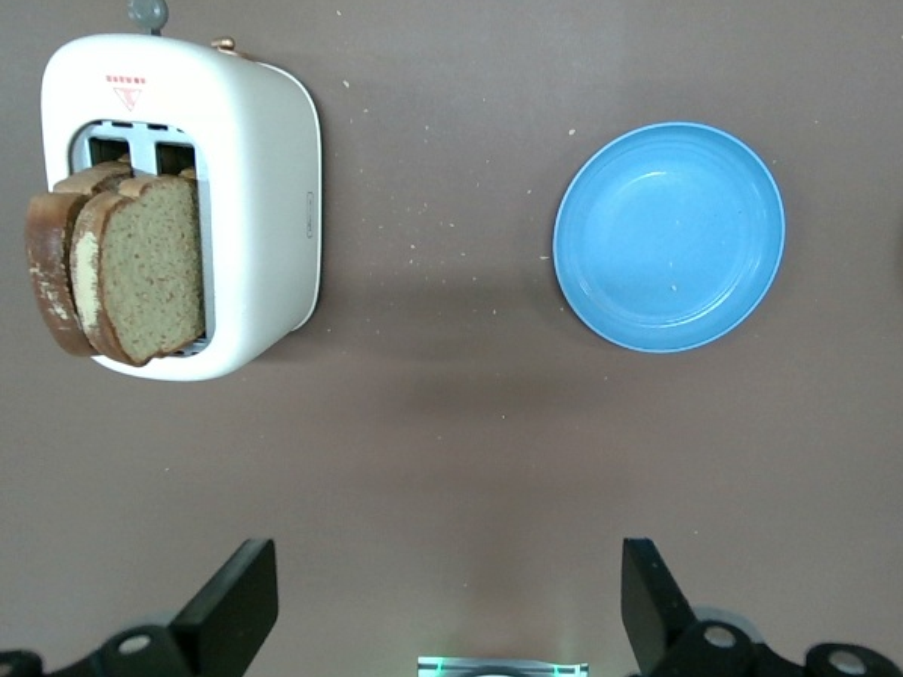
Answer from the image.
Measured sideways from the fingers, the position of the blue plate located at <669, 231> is 17 centimeters right.
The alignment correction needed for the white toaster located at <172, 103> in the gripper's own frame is 18 centimeters left and 18 centimeters up.
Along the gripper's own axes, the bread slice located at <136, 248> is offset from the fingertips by 19 centimeters left, 9 centimeters up and 18 centimeters forward.
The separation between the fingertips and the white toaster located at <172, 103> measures 32 centimeters.
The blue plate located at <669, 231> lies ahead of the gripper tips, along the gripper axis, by 36 centimeters.
